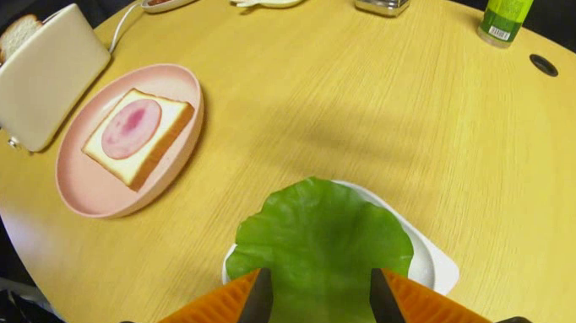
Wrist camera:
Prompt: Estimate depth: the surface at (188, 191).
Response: 24.4 cm

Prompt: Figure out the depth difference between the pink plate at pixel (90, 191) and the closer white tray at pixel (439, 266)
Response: 7.8 cm

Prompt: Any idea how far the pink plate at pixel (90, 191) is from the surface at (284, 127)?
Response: 22.1 cm

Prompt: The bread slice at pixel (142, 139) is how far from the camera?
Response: 23.6 cm

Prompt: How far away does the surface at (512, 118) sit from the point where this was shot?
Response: 22.3 cm

